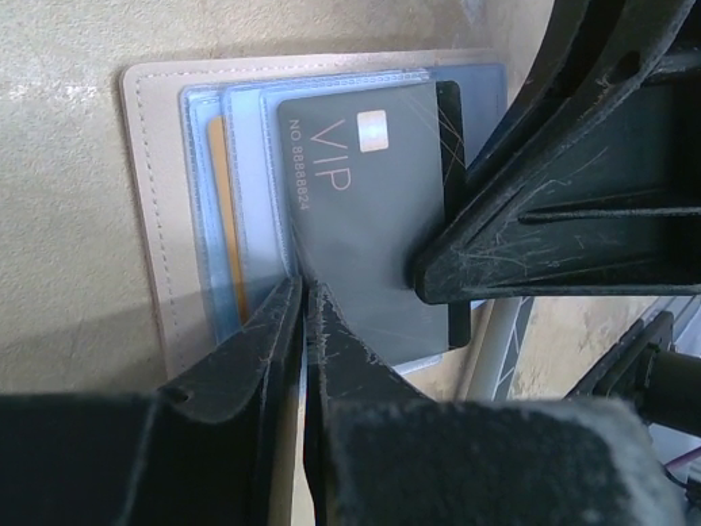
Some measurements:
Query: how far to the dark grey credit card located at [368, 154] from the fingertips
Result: 4.3 centimeters
